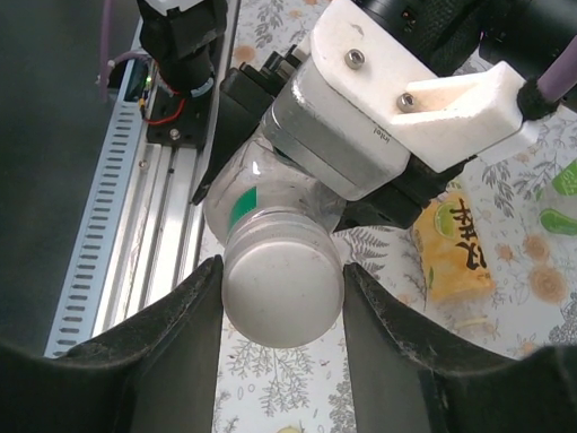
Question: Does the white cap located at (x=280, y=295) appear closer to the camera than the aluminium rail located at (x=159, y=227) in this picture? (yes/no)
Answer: Yes

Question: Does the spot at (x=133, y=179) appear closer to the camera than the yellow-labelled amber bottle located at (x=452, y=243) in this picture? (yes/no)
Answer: No

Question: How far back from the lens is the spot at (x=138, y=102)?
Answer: ~55.7 cm

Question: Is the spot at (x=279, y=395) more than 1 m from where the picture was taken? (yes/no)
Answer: No

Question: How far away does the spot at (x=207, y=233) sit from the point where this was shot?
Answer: ~48.8 cm

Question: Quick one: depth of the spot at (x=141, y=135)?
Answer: ~53.7 cm

